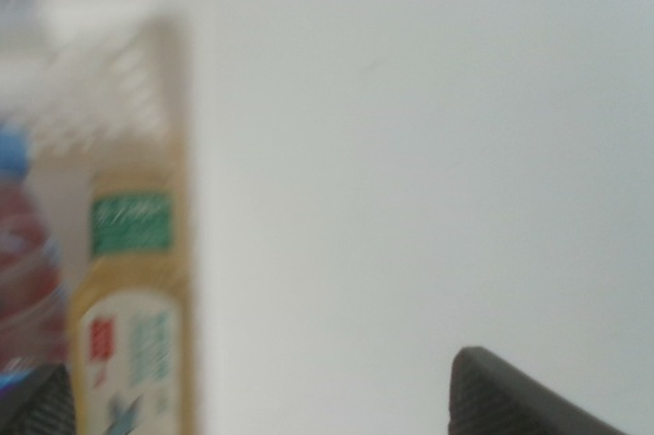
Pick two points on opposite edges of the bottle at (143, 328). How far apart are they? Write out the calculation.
Physical size ≈ 4.9 cm
Edge pixels: (68, 330), (189, 327)
Apparent size = sqrt((189 - 68)^2 + (330 - 327)^2) = 121 px
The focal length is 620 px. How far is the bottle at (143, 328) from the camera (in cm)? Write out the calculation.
Depth = focal length * physical size / apparent size = 620 * 4.9 / 121 = 25.1 cm
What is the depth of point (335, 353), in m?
0.348
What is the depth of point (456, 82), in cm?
37.6
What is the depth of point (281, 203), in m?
0.362
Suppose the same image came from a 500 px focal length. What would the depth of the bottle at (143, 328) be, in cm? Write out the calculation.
Depth = focal length * physical size / apparent size = 500 * 4.9 / 121 = 20.2 cm
